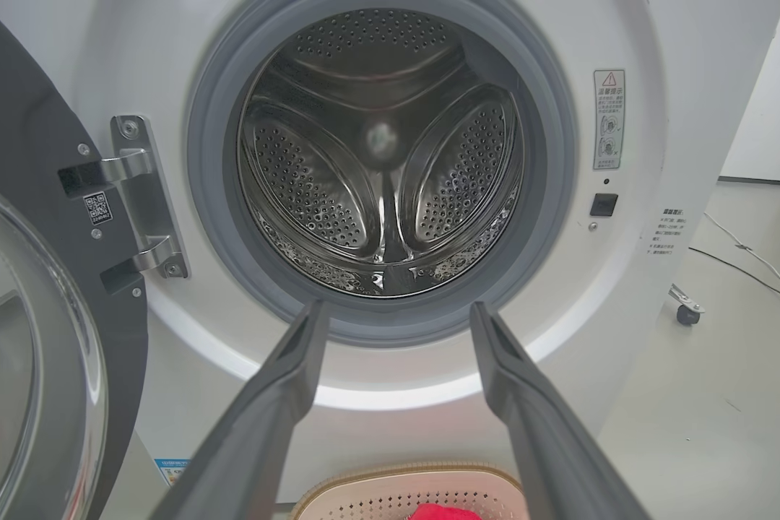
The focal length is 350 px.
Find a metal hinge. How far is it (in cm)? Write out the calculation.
Location: (131, 170)
Edge pixels: (116, 116), (157, 271)
Apparent size = √((157 - 116)² + (271 - 116)²) = 160 px
True size ≈ 11.9 cm
Depth = focal length · true size / apparent size = 350 · 11.9 / 160 = 26.0 cm
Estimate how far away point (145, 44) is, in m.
0.226
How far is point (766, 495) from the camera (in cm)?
53.3
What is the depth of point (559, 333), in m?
0.359
